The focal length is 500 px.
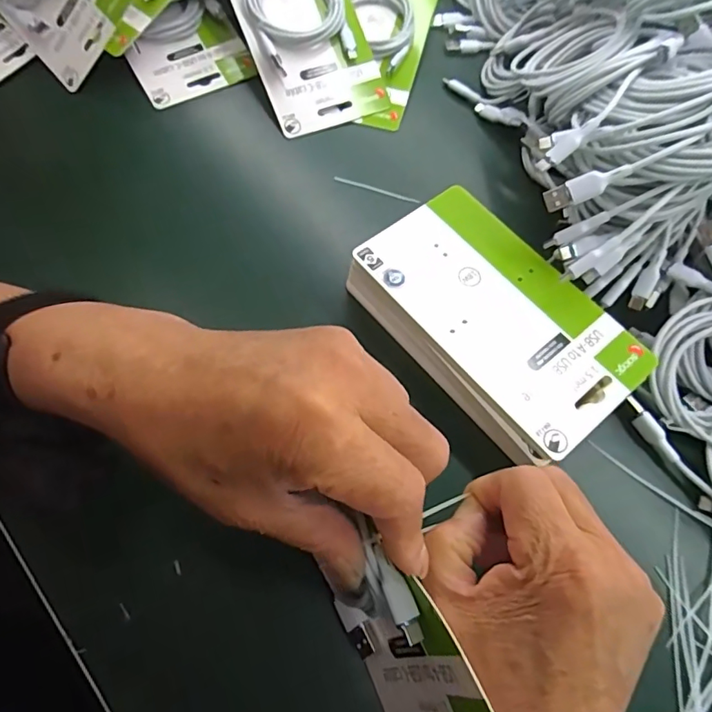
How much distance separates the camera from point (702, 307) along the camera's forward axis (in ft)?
1.035

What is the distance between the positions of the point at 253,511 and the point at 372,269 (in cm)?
19.1

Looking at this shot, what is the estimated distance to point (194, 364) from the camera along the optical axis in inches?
7.14

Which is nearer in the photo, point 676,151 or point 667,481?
point 676,151

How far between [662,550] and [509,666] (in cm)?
16.6

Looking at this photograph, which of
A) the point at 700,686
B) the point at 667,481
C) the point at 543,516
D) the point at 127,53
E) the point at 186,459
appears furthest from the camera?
the point at 127,53

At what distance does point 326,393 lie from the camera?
0.521ft

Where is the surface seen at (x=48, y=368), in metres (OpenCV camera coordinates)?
(-0.119, 0.005, 0.193)

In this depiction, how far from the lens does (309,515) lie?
19.7 cm

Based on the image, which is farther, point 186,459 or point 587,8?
point 587,8

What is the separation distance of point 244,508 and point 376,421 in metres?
0.061

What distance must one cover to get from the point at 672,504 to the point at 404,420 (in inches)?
8.98

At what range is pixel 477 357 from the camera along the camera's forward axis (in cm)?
30.6

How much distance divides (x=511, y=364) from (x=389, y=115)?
26.3 centimetres

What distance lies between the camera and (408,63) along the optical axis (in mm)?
452

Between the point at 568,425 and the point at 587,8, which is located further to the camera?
the point at 587,8

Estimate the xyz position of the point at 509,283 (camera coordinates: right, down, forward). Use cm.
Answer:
(10.0, -4.7, 32.7)

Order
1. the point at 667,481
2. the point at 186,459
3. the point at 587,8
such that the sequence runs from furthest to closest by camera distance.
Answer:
the point at 587,8 → the point at 667,481 → the point at 186,459

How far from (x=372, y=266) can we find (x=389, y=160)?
39.6 cm

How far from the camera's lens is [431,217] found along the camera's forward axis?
346mm

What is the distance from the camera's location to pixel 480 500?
9.62 inches

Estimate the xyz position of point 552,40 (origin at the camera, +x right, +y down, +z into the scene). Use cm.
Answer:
(15.7, -25.2, 40.1)

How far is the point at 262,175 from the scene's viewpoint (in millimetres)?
691
